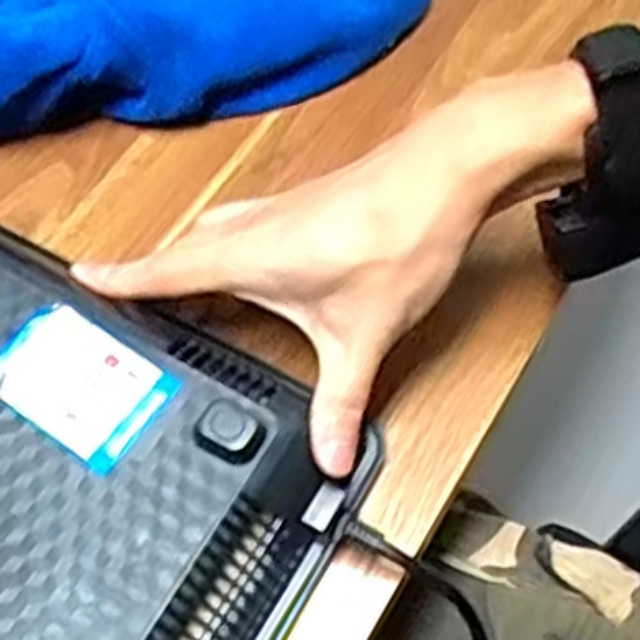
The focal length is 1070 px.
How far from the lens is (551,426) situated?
89.7 centimetres

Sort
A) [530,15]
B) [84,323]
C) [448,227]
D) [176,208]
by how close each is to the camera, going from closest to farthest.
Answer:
[448,227] → [84,323] → [176,208] → [530,15]

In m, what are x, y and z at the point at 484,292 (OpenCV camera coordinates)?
(0.075, -0.013, 0.487)

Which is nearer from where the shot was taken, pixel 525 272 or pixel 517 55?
pixel 525 272

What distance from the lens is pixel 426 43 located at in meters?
0.582

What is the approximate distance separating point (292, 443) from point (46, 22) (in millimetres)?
235

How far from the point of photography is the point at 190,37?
1.716ft

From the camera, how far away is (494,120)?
0.385 metres

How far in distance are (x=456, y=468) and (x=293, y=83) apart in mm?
212

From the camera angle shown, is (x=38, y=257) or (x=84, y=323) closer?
(x=84, y=323)

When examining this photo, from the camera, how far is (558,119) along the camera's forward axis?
37.5 cm

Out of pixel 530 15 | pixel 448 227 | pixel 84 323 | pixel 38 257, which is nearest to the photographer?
pixel 448 227

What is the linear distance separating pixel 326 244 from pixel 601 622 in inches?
11.84

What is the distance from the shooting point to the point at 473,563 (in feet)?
2.018

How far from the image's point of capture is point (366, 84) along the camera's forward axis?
22.49 inches

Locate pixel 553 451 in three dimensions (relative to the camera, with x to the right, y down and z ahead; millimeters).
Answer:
(199, 112, 904)

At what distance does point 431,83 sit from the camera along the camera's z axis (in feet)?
1.885

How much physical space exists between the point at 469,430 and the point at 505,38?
23.4 centimetres

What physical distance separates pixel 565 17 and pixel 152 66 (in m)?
0.233

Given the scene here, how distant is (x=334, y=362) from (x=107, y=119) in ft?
0.697

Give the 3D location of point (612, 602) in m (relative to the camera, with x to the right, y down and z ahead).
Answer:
(0.161, 0.156, 0.584)

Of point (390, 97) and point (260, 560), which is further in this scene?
point (390, 97)

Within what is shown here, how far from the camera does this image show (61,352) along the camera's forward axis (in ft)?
1.383
